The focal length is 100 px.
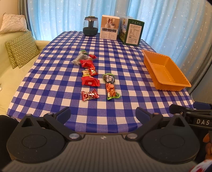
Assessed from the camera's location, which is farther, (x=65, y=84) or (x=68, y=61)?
(x=68, y=61)

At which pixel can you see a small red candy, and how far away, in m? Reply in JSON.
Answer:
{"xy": [90, 94], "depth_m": 0.311}

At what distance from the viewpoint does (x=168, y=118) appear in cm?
7.5

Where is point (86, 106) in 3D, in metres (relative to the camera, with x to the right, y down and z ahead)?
(-0.051, 0.071, 0.296)

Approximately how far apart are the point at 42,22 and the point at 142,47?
131.9 cm

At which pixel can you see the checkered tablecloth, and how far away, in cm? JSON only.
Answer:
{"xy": [119, 63], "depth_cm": 48.9}

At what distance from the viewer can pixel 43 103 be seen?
0.279 m

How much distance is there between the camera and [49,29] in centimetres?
106.8

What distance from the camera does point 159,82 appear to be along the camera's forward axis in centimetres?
34.5

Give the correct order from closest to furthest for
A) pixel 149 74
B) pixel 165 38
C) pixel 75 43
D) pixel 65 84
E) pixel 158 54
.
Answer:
pixel 65 84 → pixel 149 74 → pixel 158 54 → pixel 75 43 → pixel 165 38

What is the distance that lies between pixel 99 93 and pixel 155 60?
416 millimetres

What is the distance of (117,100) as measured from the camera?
32.4 cm

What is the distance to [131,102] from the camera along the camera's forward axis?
12.81 inches

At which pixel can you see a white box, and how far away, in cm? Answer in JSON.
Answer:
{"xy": [110, 29], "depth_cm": 67.2}

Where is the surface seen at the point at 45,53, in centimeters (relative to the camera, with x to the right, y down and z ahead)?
(-33.1, -17.1, 48.3)

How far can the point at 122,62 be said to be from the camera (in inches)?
19.81

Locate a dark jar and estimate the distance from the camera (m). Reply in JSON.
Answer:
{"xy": [90, 26], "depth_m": 0.711}

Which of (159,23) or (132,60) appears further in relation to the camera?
(159,23)

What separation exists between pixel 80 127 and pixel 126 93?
0.659 ft

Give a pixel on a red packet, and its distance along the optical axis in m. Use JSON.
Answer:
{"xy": [90, 81], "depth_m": 0.348}

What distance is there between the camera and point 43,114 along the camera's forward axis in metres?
0.252

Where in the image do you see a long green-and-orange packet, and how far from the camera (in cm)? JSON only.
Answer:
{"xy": [111, 86], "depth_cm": 33.2}

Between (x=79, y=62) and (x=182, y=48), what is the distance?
117.3cm
